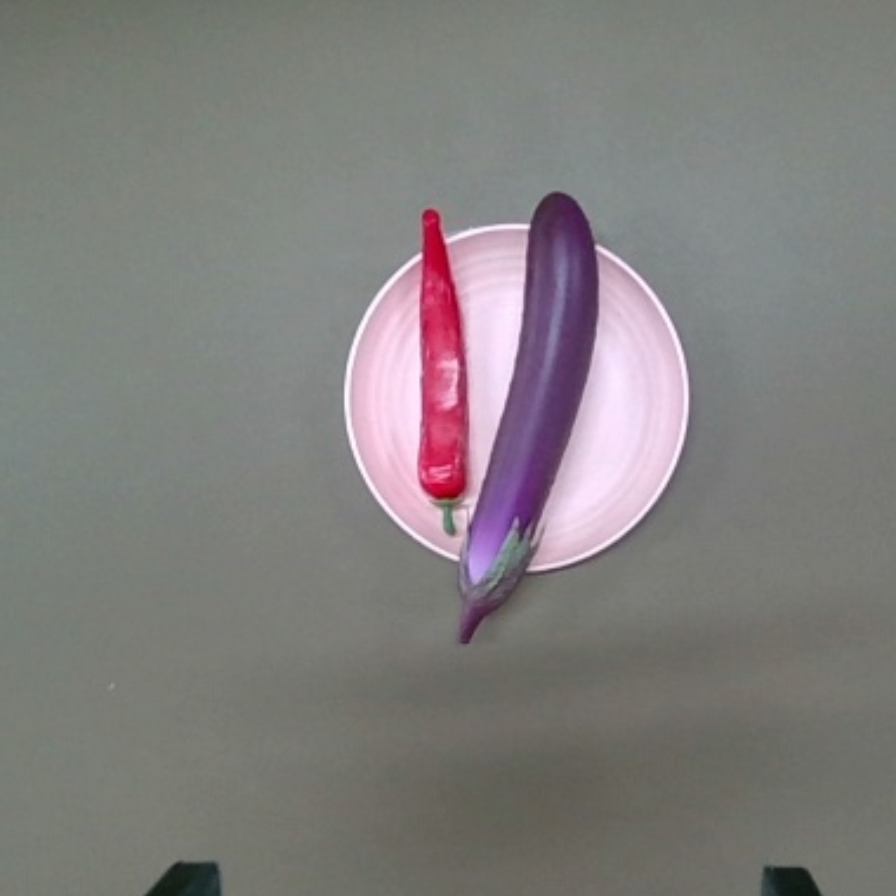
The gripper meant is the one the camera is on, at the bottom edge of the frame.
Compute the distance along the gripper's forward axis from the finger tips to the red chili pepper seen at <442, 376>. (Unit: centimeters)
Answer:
36.5 centimeters
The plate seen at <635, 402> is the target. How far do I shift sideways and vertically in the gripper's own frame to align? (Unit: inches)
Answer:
2.3 inches to the right and 4.3 inches up
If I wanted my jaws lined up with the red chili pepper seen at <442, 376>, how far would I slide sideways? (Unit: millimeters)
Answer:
52 millimeters to the left
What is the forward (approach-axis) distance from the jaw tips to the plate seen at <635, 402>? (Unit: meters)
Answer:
0.380 meters
